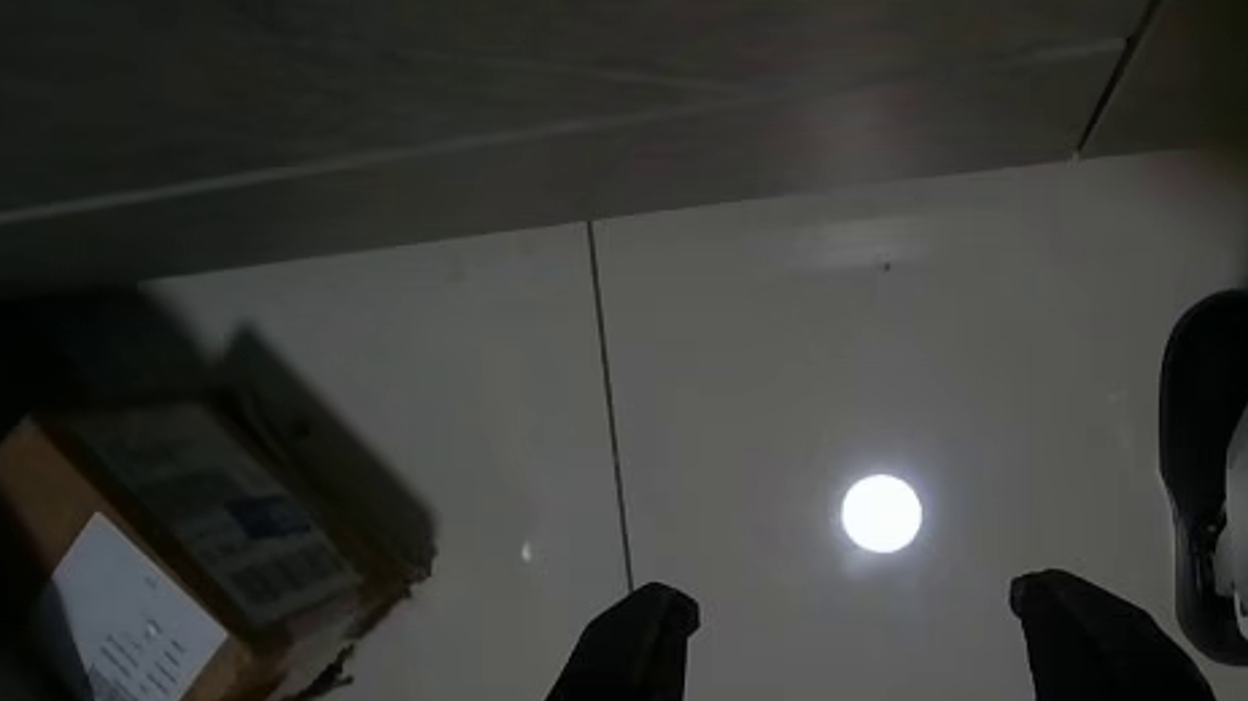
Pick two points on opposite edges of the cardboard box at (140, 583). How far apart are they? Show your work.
Physical size ~ 16.3 cm
Endpoints: (54, 670), (266, 458)
Size in pixels = sqrt((266 - 54)**2 + (670 - 458)**2) = 300 px
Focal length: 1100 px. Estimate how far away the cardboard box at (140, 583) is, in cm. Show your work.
Distance = focal length * physical size / size in pixels = 1100 * 16.3 / 300 = 59.8 cm
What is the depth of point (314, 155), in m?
0.342
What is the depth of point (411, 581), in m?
0.722
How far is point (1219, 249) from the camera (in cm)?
57.5
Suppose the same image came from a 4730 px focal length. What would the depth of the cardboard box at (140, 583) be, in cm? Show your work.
Distance = focal length * physical size / size in pixels = 4730 * 16.3 / 300 = 257.0 cm
